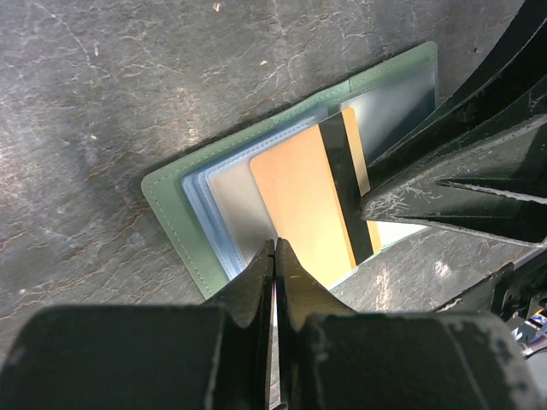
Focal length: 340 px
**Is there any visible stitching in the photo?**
Yes, along the green edge.

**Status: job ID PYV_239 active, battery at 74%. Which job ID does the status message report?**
The job ID reported is PYV_239.

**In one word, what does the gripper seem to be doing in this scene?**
Grasping

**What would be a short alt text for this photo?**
Gripper over a green card holder

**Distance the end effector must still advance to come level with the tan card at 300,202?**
0.7 inches.

